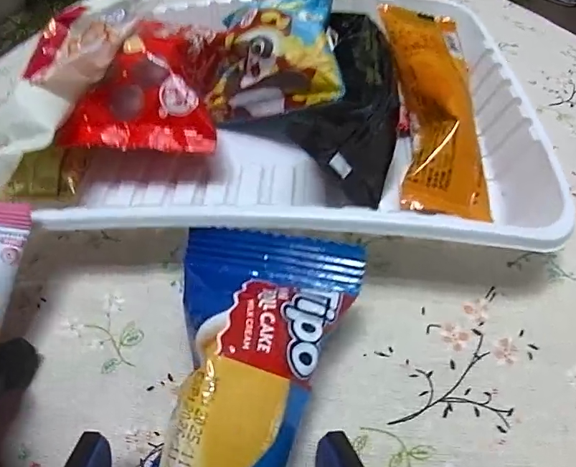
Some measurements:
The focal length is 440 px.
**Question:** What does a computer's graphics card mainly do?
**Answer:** It mainly does the processing needed to draw images and video on the screen.

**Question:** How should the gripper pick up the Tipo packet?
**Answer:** Grip it gently around the sides, so the soft cake inside isn't crushed.

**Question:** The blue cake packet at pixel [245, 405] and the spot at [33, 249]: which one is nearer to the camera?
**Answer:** blue cake packet at pixel [245, 405]

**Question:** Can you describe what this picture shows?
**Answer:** A blue and yellow Tipo cake packet is in front of a white plastic tray of assorted wrapped snacks, on a light surface with a floral pattern.

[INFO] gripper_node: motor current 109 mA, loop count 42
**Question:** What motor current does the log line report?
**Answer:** The log line reports a motor current of 109 mA.

